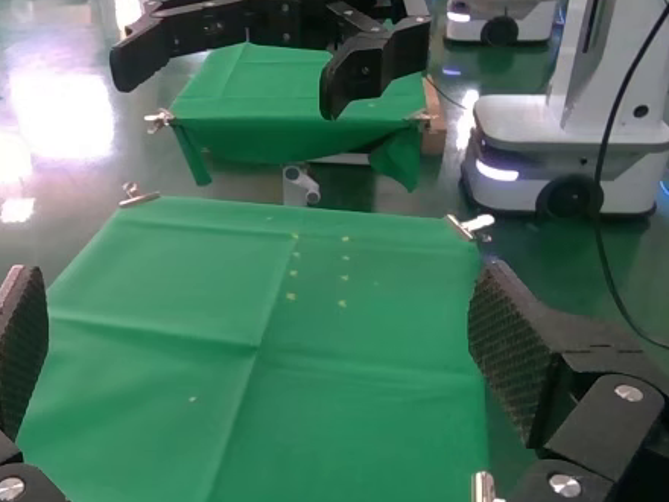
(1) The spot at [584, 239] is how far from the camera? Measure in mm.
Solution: The camera is separated from the spot at [584, 239] by 1864 mm.
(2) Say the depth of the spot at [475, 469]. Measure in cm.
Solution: The z-distance from the camera to the spot at [475, 469] is 68.9 cm.
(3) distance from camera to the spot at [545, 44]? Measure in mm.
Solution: The distance from the camera to the spot at [545, 44] is 3459 mm.
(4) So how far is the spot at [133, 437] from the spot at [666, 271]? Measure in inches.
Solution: Between the spot at [133, 437] and the spot at [666, 271], the distance is 56.4 in.
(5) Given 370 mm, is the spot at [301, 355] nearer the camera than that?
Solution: No
